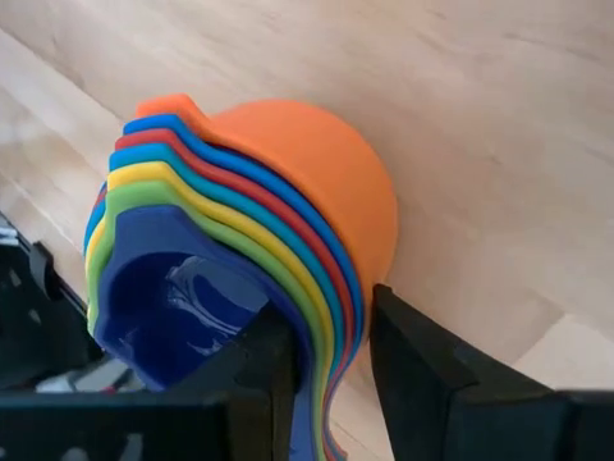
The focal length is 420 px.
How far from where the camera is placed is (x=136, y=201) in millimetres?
84

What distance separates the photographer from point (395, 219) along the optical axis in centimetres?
13.8

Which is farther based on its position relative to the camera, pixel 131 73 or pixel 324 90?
pixel 131 73

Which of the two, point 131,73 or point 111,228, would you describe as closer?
point 111,228

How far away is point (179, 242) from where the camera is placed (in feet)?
0.269

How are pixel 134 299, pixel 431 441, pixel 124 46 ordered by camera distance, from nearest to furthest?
pixel 431 441 < pixel 134 299 < pixel 124 46

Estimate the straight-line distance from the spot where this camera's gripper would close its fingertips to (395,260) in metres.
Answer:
0.050

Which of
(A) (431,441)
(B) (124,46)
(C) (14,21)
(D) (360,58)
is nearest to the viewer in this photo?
(A) (431,441)

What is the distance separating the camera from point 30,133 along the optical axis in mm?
300

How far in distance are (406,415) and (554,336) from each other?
0.075m

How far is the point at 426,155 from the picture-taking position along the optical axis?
13.2 centimetres

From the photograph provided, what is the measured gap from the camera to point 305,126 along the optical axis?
0.114 meters

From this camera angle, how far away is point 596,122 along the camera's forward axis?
10.4 centimetres

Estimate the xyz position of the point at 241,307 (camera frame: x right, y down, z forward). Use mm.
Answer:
(-17, 20, 108)

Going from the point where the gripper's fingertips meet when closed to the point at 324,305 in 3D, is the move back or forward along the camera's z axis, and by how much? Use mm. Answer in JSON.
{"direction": "back", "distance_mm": 22}

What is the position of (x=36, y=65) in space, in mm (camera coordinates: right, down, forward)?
(-173, -105, 259)

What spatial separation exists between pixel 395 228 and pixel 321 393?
0.063 meters

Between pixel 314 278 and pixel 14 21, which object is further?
pixel 14 21

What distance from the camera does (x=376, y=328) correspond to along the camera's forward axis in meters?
0.093

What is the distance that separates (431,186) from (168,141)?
0.277 feet

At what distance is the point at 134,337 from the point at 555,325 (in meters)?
0.122

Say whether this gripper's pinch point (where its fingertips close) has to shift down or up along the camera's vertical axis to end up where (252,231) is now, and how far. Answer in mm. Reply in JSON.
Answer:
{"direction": "up", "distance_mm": 19}

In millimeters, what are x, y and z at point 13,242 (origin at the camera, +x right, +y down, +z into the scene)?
(-293, 12, 401)

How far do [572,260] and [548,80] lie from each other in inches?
1.95

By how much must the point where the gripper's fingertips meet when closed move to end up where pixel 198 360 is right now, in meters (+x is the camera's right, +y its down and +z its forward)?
(-0.036, 0.015, 0.001)

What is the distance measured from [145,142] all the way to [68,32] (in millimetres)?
192

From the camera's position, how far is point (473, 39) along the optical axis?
11.3 centimetres
